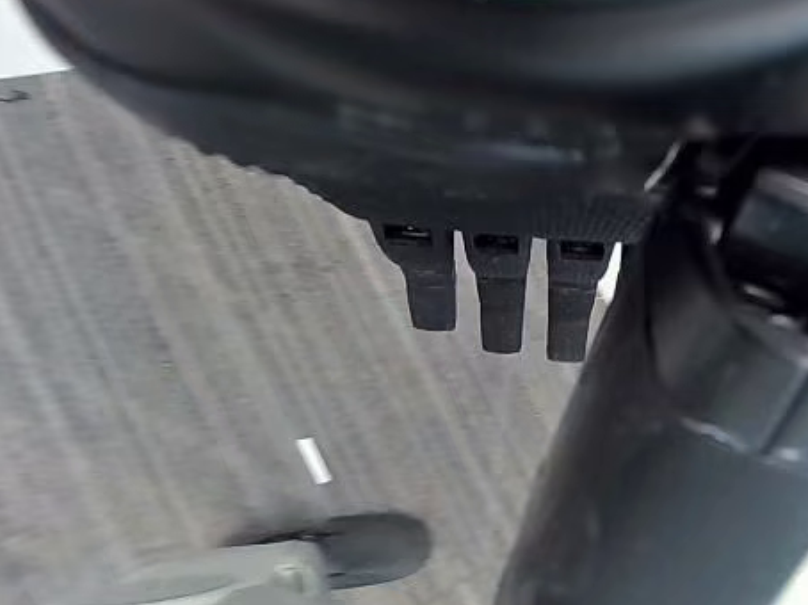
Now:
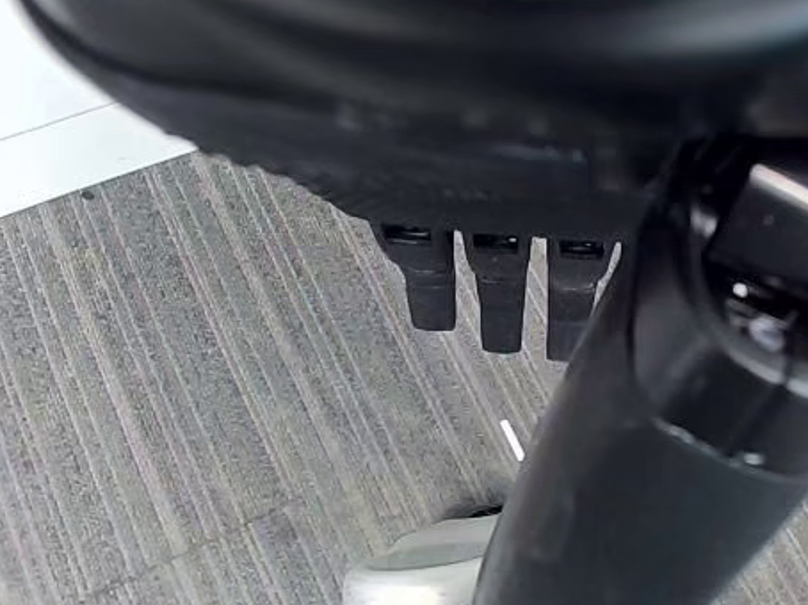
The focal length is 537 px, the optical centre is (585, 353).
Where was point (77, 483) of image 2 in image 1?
out of view
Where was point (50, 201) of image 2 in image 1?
out of view
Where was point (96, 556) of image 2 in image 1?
out of view
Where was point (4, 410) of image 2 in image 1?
out of view
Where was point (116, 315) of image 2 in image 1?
out of view
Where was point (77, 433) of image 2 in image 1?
out of view
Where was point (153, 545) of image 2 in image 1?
out of view
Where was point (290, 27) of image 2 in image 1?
on the gripper
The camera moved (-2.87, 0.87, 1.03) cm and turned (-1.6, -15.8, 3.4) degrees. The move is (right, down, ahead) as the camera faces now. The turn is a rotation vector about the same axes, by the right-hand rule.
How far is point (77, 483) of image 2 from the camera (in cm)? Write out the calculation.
Match in image 1: out of view, so can't triangulate
Depth ≈ 53.1 cm
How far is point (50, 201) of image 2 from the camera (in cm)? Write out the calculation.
Match in image 1: out of view, so can't triangulate
Depth ≈ 58.4 cm
